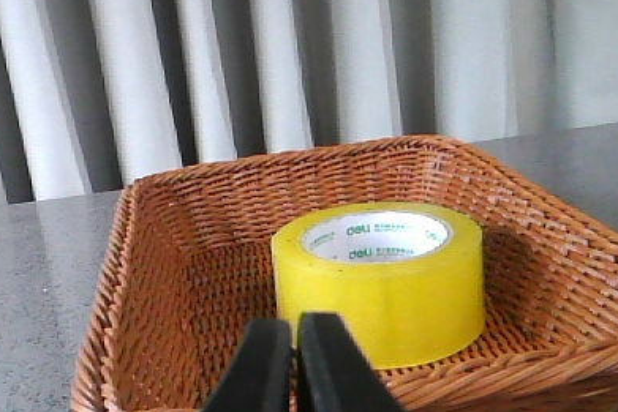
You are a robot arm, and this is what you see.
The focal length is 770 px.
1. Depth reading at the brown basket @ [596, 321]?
34.7 cm.
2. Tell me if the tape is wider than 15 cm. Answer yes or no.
No.
